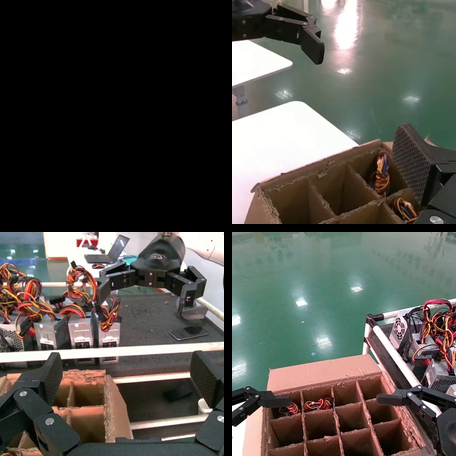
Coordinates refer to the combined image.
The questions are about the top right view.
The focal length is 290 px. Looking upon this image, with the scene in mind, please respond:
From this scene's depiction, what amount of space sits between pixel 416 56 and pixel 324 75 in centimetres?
108.0

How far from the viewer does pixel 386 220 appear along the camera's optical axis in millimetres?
468

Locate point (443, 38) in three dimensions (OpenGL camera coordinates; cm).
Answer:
(116.1, 88.6, -381.7)

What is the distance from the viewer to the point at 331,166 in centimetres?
52.5

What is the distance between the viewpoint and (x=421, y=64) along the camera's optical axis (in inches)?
124.65

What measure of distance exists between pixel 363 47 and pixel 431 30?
108.2cm

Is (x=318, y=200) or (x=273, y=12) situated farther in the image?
(x=318, y=200)

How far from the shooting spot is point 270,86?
2622mm

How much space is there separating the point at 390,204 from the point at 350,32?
3642mm

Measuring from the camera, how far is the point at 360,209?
0.454 meters

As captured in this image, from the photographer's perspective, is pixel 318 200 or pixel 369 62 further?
pixel 369 62

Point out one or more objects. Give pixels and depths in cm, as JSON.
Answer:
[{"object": "box", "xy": [316, 207], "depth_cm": 49.2}]

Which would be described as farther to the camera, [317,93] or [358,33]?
[358,33]

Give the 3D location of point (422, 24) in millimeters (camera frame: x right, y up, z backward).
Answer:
(1029, 1192, -4259)

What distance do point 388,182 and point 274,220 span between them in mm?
203

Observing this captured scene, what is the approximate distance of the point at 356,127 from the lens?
86.64 inches

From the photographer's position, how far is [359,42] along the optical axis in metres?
3.604

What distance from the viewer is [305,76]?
2.839 meters
